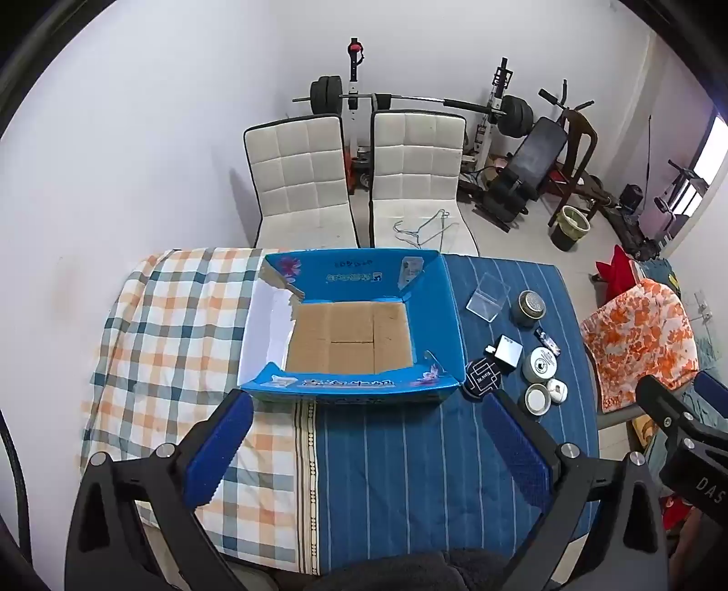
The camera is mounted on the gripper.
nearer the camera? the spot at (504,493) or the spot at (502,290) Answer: spot at (504,493)
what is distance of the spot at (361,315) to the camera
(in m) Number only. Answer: 0.547
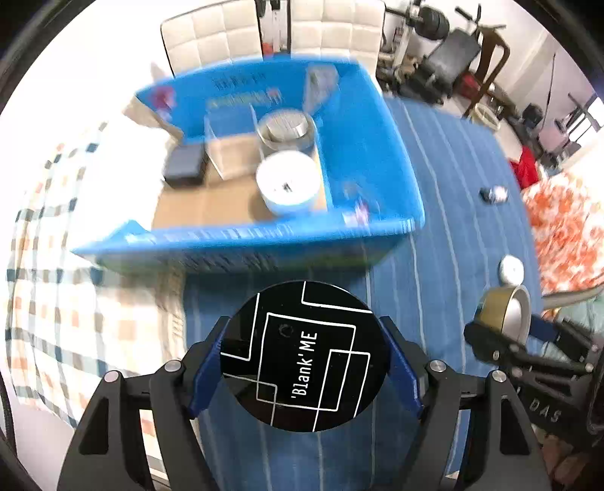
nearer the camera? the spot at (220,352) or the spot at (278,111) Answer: spot at (220,352)
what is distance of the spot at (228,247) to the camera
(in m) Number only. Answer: 0.161
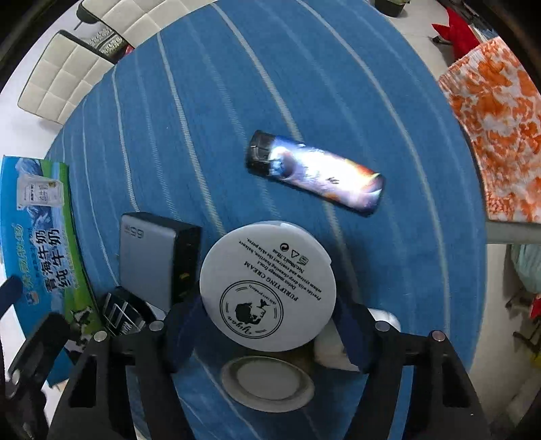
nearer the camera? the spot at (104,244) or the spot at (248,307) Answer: spot at (248,307)
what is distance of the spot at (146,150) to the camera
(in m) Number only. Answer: 0.136
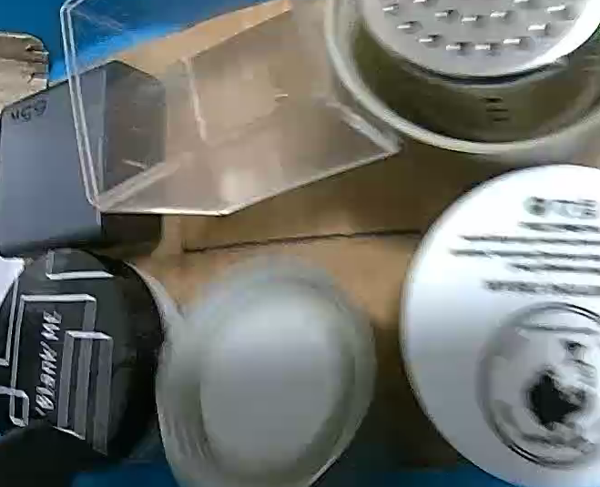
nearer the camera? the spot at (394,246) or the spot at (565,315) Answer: spot at (565,315)
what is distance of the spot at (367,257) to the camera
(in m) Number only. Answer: 0.138
